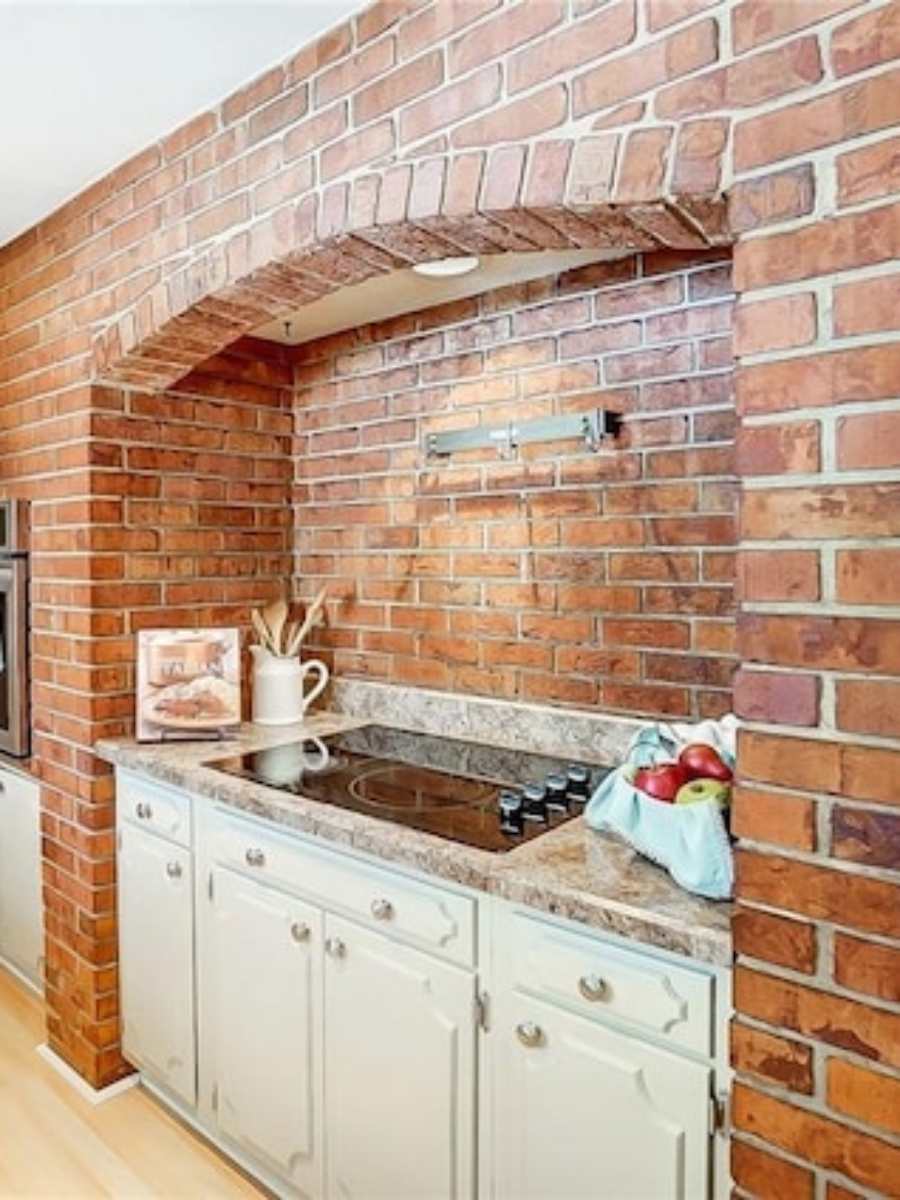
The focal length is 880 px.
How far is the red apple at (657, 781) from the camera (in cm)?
139.6
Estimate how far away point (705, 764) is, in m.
1.40
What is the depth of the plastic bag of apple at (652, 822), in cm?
138.2
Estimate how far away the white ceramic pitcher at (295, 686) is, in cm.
261.3
